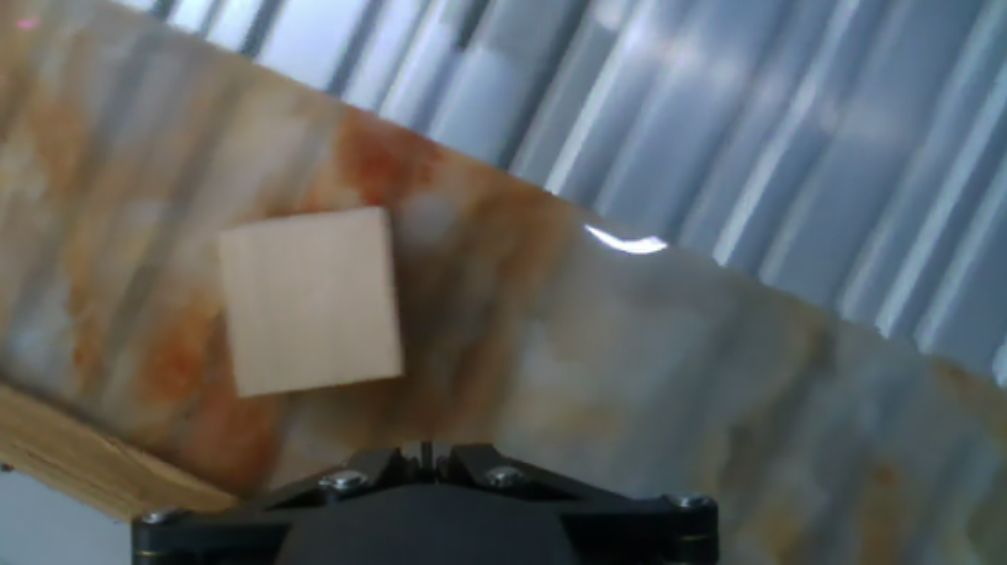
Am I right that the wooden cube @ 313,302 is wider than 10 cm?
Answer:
no
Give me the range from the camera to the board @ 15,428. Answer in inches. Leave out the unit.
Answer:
13.5
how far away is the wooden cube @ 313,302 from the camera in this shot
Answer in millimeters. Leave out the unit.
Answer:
293
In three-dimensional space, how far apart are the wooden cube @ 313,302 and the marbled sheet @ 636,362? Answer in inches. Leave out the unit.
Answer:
5.9
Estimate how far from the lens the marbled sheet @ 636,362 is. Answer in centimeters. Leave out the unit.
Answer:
35.9
